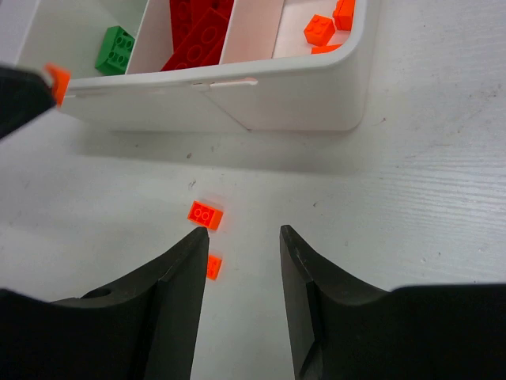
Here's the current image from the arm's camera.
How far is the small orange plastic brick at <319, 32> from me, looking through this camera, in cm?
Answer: 22.4 cm from the camera.
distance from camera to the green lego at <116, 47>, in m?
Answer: I'd say 0.311 m.
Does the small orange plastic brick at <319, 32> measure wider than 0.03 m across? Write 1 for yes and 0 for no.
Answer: 0
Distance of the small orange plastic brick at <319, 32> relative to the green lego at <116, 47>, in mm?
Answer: 206 mm or so.
